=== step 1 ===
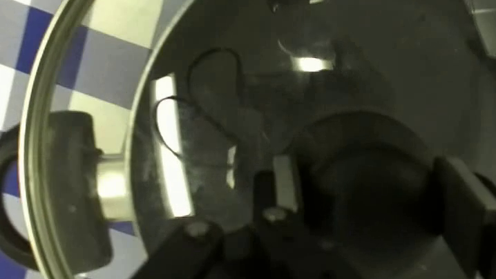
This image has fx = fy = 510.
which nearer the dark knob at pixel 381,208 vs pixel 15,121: the dark knob at pixel 381,208
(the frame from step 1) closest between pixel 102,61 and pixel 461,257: pixel 461,257
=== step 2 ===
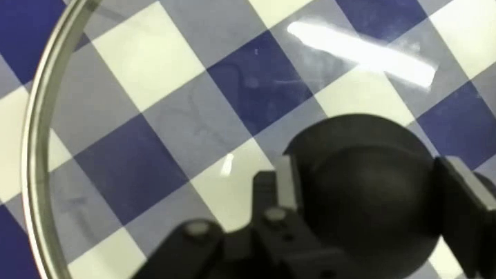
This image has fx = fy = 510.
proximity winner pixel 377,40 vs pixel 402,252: pixel 402,252
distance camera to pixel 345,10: 27.9 cm
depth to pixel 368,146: 15.4 cm
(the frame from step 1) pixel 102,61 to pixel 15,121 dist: 7.4 cm
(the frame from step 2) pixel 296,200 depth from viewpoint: 13.4 cm
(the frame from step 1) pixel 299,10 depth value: 21.2 cm
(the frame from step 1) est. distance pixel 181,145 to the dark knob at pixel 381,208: 9.6 cm
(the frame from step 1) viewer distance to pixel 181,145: 21.8 cm
